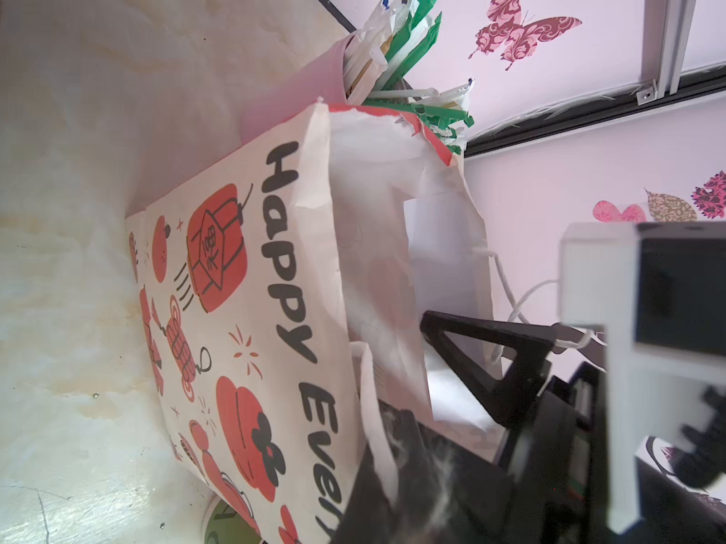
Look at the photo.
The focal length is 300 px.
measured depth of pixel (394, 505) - 6.3 cm
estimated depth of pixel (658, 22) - 44.2 cm
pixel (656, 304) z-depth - 7.9 cm
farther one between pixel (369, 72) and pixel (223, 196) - pixel (369, 72)
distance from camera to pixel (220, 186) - 13.6 cm
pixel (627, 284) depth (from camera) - 8.2 cm
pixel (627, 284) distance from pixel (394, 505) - 8.3 cm
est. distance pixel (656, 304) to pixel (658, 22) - 67.2 cm
